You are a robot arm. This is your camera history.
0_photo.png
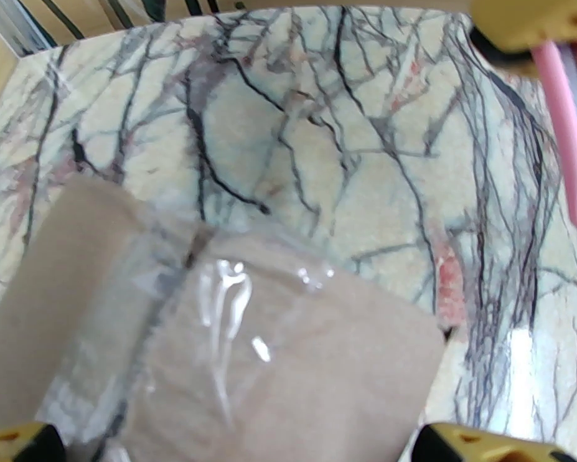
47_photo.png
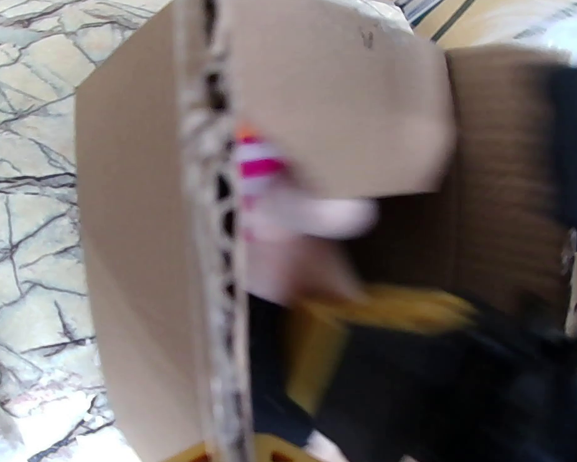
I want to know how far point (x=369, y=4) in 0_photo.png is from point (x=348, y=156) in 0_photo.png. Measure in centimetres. 25.6 cm
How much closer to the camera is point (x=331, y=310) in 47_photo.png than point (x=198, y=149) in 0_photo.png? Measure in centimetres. 20.4 cm
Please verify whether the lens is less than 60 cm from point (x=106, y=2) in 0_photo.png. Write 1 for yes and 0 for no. 1
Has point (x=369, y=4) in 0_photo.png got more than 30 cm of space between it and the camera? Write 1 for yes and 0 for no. 1
